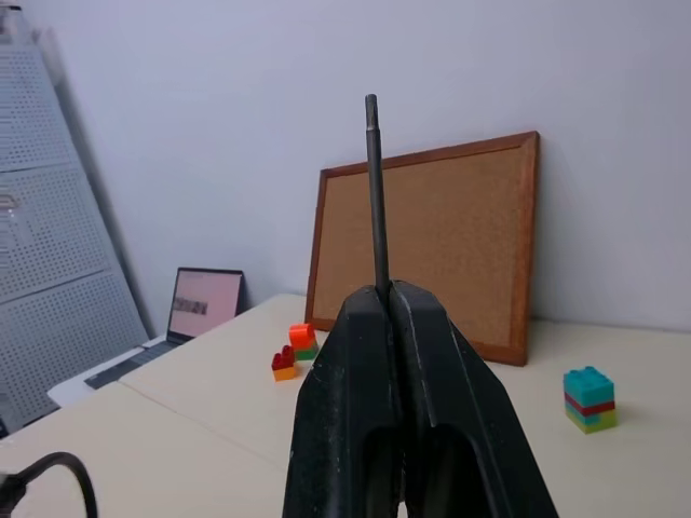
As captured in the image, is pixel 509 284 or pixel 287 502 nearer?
pixel 287 502

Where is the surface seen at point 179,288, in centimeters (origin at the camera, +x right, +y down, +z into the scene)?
(-54.4, 8.5, 140.5)

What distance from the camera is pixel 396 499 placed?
62 mm

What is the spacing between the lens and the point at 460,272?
2.098 feet

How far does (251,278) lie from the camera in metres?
1.192

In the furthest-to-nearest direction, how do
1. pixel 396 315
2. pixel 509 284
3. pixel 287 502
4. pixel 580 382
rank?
pixel 509 284
pixel 580 382
pixel 396 315
pixel 287 502

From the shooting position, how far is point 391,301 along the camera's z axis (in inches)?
3.63

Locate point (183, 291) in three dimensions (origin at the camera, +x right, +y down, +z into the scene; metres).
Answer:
(-0.526, 0.095, 1.385)

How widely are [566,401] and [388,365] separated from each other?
1.534ft

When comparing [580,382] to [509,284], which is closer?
[580,382]

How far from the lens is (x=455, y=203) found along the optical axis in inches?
26.18

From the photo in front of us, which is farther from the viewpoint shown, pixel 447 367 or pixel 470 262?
pixel 470 262

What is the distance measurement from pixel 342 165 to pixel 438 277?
334 millimetres

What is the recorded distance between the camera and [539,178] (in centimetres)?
64.0

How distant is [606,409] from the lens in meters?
0.423

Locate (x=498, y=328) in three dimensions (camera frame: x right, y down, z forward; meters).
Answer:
(0.217, 0.091, 0.588)

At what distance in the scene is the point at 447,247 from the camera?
0.660 m

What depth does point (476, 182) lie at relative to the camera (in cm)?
64.8

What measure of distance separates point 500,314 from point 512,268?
67mm

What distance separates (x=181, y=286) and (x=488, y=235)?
108.4 centimetres

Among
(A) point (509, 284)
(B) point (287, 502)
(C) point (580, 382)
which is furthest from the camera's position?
(A) point (509, 284)

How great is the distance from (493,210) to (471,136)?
0.476 ft

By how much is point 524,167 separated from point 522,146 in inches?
1.39
